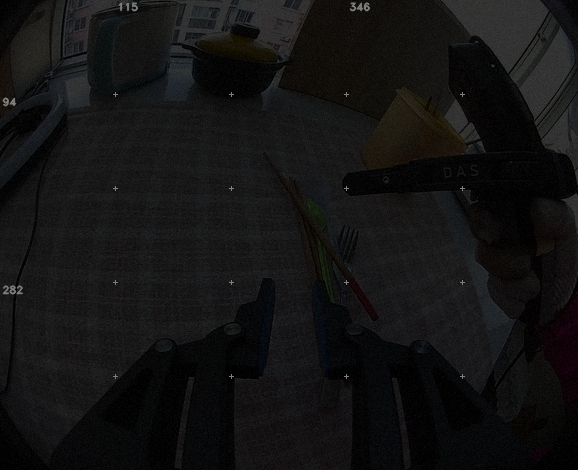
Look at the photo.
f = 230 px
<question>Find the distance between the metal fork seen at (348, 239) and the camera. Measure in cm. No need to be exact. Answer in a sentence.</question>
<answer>From the viewpoint of this photo, the metal fork seen at (348, 239) is 24 centimeters away.</answer>
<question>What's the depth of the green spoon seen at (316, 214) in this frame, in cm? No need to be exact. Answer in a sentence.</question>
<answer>The distance between the lens and the green spoon seen at (316, 214) is 24 centimeters.</answer>
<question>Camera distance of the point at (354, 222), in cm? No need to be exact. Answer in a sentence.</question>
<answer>The image puts the point at (354, 222) at a depth of 27 centimeters.</answer>
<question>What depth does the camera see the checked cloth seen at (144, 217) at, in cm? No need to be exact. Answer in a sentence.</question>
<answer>In this image, the depth of the checked cloth seen at (144, 217) is roughly 17 centimeters.</answer>
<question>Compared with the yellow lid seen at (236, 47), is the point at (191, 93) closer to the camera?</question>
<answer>no</answer>
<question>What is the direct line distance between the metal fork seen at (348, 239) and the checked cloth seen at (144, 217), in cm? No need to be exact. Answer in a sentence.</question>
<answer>The distance separating the metal fork seen at (348, 239) and the checked cloth seen at (144, 217) is roughly 20 centimeters.</answer>
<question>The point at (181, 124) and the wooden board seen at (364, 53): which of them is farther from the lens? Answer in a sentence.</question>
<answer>Between the point at (181, 124) and the wooden board seen at (364, 53), the more distant from the lens is the wooden board seen at (364, 53).</answer>
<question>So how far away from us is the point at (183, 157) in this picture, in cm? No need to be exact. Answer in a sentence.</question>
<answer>Seen from the camera, the point at (183, 157) lies at a depth of 22 centimeters.</answer>
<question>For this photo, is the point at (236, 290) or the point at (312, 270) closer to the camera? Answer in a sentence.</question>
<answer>The nearer to the camera, of the point at (236, 290) and the point at (312, 270), is the point at (236, 290).</answer>
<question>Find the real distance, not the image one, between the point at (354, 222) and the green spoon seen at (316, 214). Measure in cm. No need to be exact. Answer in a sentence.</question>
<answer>From the point at (354, 222) to the green spoon seen at (316, 214) it is 6 centimeters.</answer>
